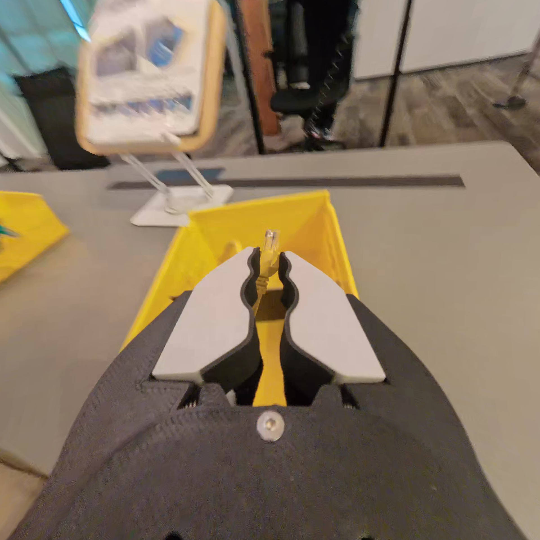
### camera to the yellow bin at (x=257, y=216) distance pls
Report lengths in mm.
344 mm.

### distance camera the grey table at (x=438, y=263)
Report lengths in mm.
331 mm.

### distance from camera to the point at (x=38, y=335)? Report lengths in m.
0.371 m.

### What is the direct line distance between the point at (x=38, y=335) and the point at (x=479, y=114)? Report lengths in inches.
132.7 in.

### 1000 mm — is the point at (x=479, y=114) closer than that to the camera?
No.

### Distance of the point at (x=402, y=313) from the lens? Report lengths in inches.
11.4 in.

